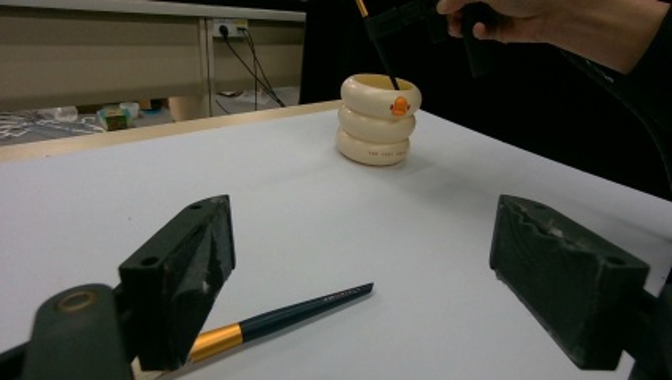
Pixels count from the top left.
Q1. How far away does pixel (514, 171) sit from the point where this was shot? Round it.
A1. Roughly 49 cm.

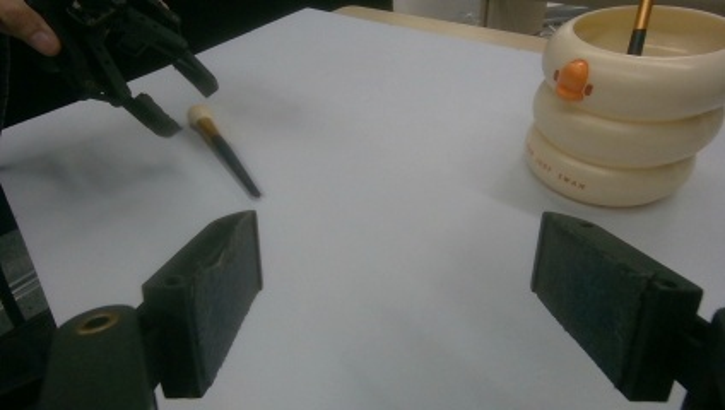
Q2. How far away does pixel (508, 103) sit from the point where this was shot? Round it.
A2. Roughly 36 cm.

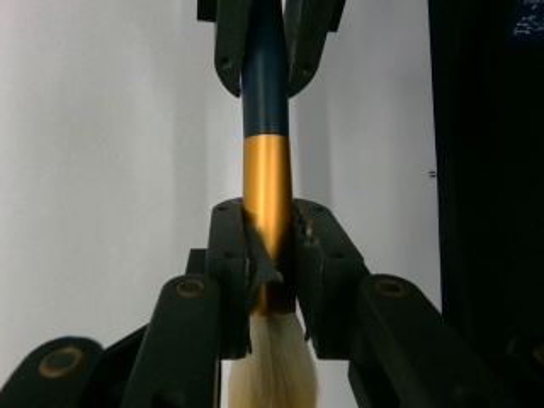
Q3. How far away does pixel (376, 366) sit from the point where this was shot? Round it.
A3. Roughly 6 cm.

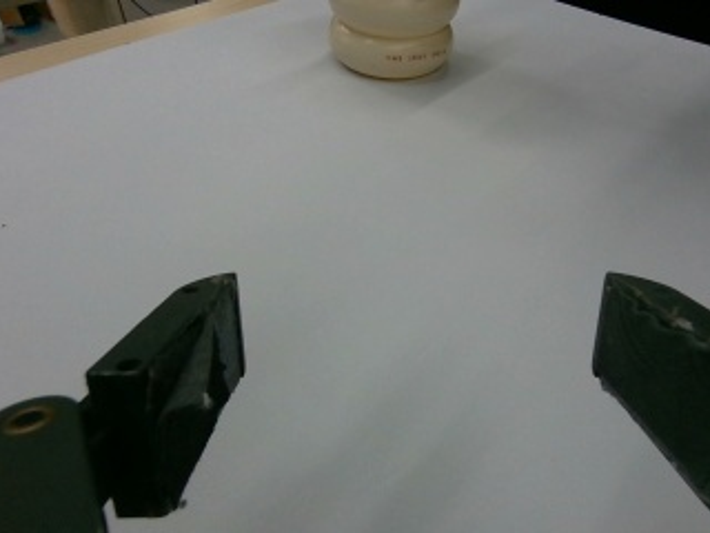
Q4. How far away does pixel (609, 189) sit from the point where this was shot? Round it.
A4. Roughly 30 cm.

